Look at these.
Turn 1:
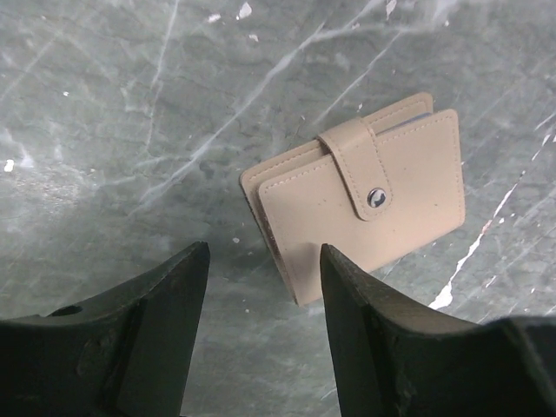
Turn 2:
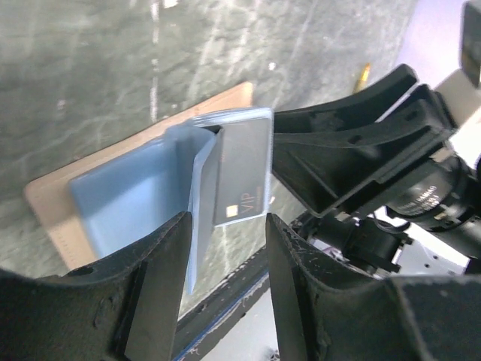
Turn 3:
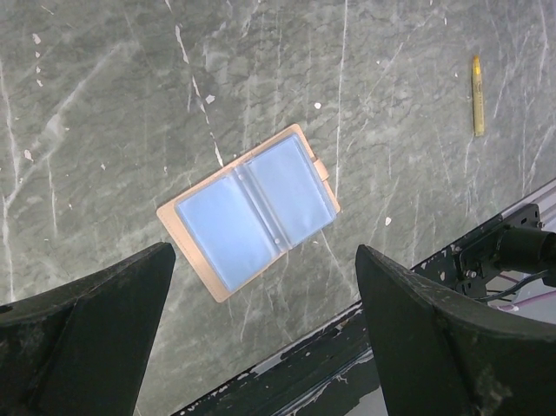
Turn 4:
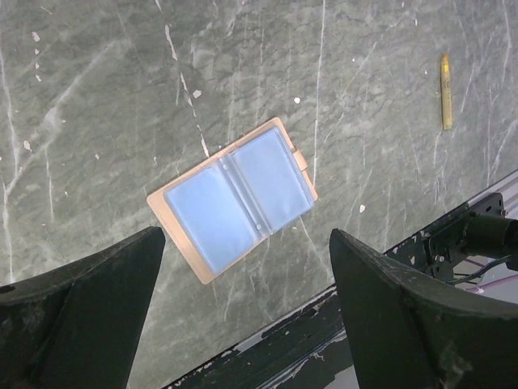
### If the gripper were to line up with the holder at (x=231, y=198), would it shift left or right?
Left

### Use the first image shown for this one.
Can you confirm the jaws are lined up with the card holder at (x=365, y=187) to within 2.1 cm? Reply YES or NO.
NO

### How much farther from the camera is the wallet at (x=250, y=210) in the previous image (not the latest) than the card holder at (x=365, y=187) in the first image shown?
15.4 cm

